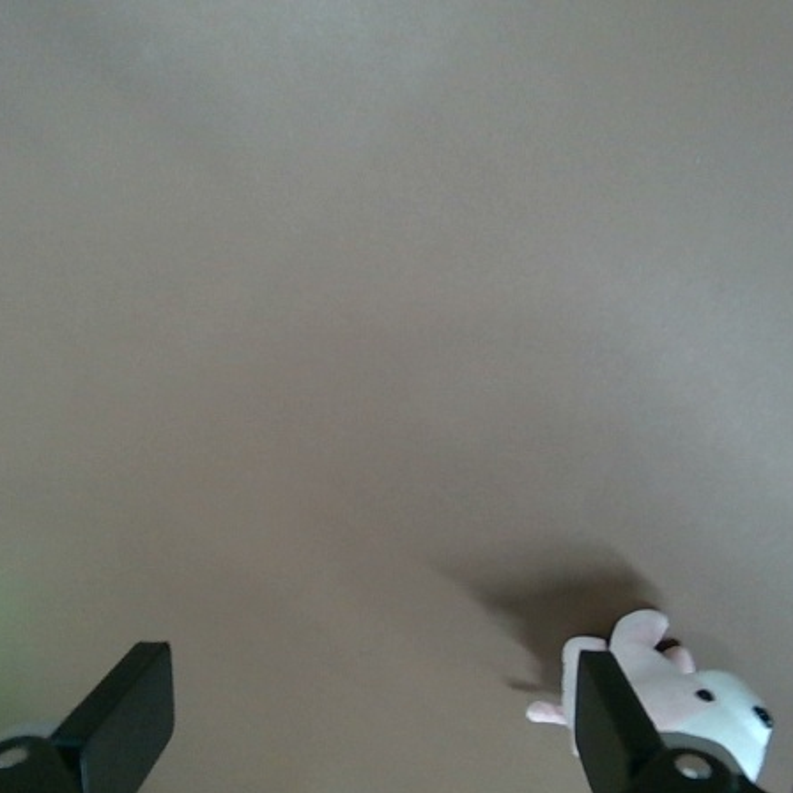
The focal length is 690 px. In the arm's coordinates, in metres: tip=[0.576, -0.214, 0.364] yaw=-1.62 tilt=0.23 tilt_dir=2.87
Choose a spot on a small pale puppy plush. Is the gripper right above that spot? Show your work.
Small pale puppy plush: pixel (705, 708)
Going straight down, the gripper lands at: (427, 367)
Error right in the image ~ 0.174 m
Error up in the image ~ -0.189 m
Image right, in the arm's axes = (cos(yaw), sin(yaw)) = (cos(-1.62), sin(-1.62)) = (-0.049, -0.999)
Image up, in the arm's axes = (-sin(yaw), cos(yaw)) = (0.999, -0.049)
Move = error right * image right + error up * image up = 0.174 * (-0.049, -0.999) + (-0.189) * (0.999, -0.049) = (-0.197, -0.165) m
Target = tip + move = (0.576, -0.214) + (-0.197, -0.165) = (0.379, -0.379) m
Distance to move = sqrt((-0.197)**2 + (-0.165)**2) = 0.257 m
Lined up (within 0.02 m)? 0.257 >= 0.02, so no
